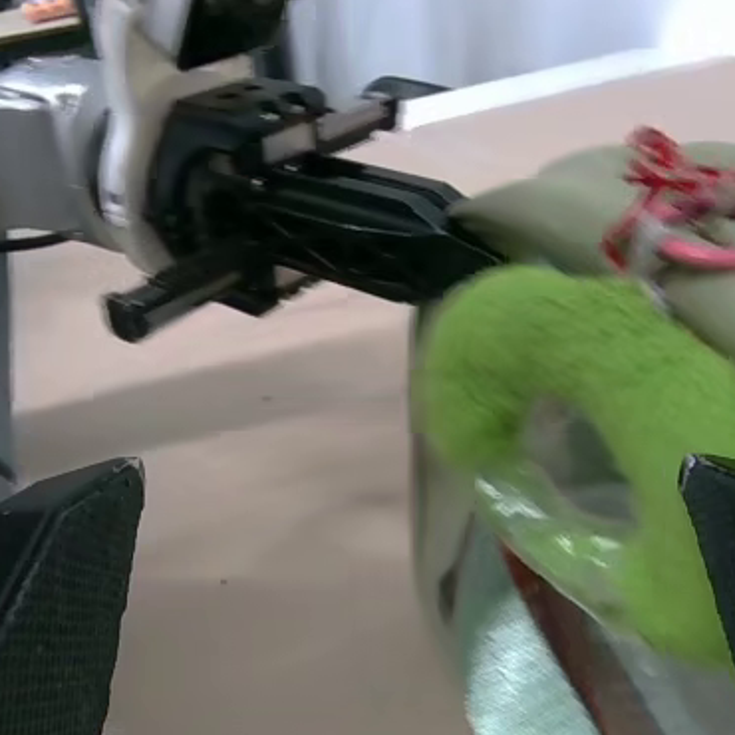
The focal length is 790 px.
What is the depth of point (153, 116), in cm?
21.2
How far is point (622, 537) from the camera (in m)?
0.120
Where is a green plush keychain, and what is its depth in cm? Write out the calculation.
Location: (531, 332)
Endpoints: (521, 559), (705, 346)
Apparent size = √((705 − 521)² + (559 − 346)²) = 281 px
Actual size ≈ 4.5 cm
Depth = focal length × actual size / apparent size = 790 × 4.5 / 281 = 12.7 cm
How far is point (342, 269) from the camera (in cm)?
20.5
